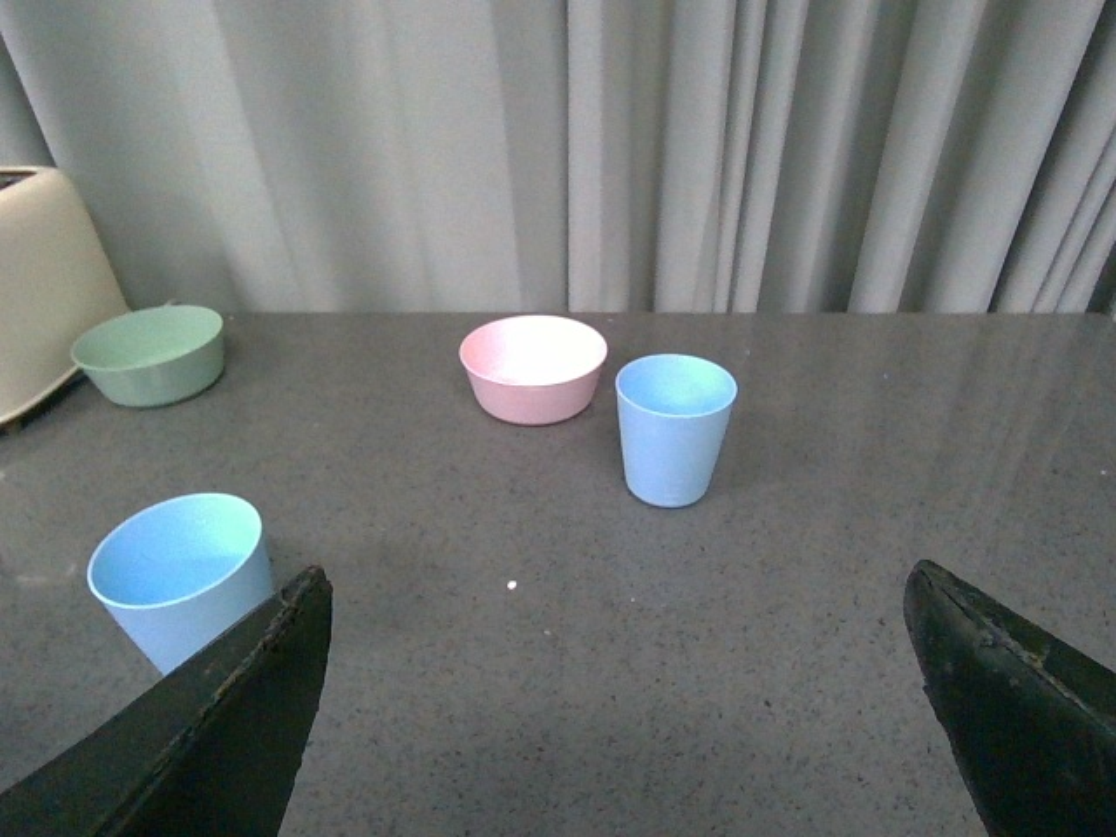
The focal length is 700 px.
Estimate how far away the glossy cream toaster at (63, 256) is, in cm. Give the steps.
True size ≈ 19.2 cm
Edges: (63, 175), (63, 382)
Size in the image = 382 − 175 = 207 px
Depth = focal length × true size ÷ size in the image = 700 × 19.2 ÷ 207 = 64.9 cm
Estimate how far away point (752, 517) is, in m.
0.460
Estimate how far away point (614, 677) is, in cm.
35.8
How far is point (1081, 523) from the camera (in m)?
0.451
